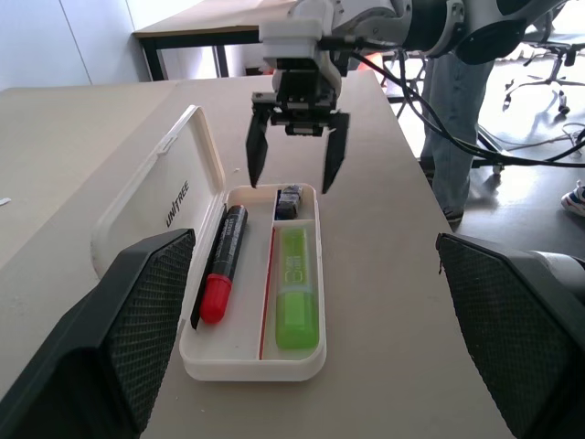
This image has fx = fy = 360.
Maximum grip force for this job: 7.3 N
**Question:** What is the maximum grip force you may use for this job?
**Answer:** 7.3 N

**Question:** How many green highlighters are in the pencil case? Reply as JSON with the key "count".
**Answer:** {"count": 1}

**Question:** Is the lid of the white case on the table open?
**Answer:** Yes, the lid of the white case is open.

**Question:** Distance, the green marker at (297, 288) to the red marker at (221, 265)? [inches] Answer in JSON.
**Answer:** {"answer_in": 2.4}

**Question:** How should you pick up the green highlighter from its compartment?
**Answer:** Grip it gently across its narrow sides and lift it straight up so you don't drag the case along.

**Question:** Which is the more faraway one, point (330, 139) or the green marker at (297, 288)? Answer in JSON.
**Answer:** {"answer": "point (330, 139)"}

